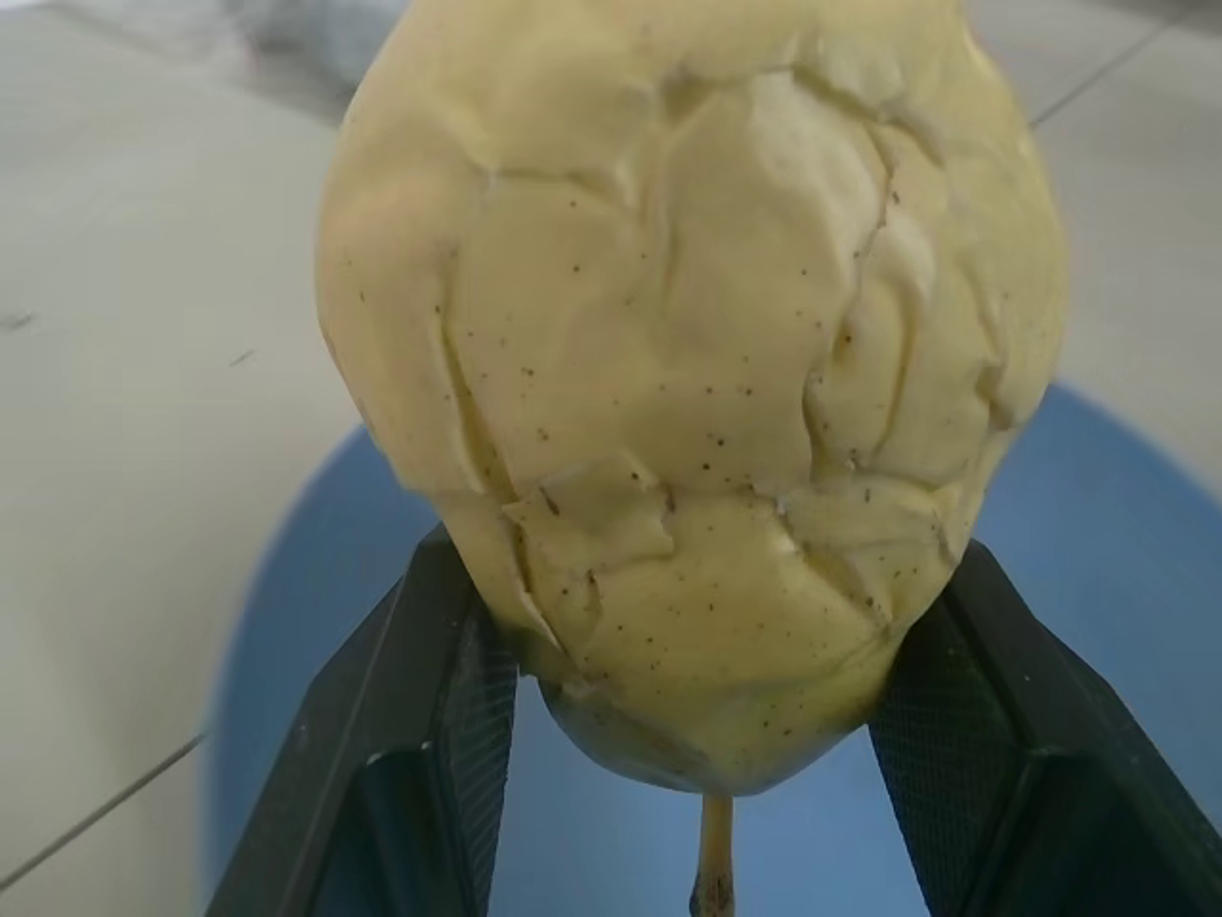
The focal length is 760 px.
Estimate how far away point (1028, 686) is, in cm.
6.1
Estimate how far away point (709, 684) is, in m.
0.06
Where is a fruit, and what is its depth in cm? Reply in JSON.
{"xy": [688, 384], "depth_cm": 5.5}
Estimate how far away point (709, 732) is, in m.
0.07
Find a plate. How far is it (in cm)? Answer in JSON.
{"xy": [1125, 535], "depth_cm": 15.7}
